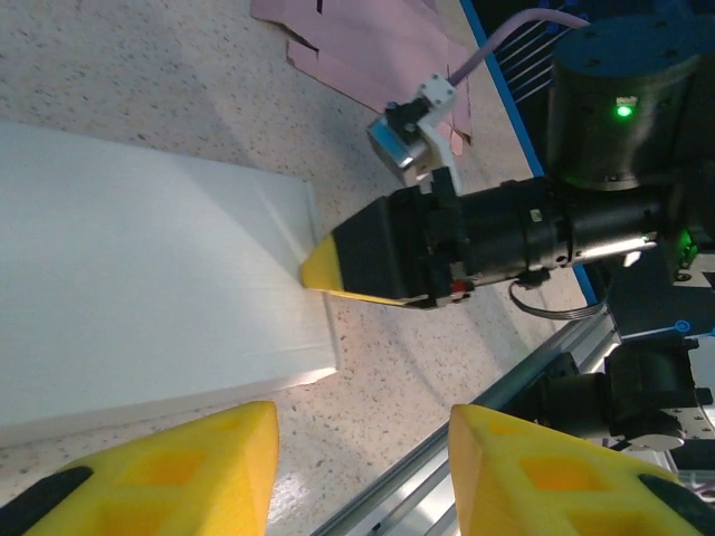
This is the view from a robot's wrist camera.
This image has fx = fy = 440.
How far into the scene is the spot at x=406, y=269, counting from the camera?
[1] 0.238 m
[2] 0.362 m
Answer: [1] 0.238 m
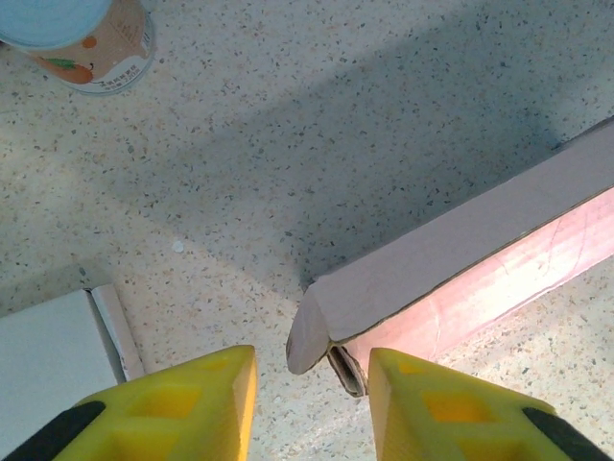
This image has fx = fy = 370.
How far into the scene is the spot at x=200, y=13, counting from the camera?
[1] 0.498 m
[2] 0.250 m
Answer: [2] 0.250 m
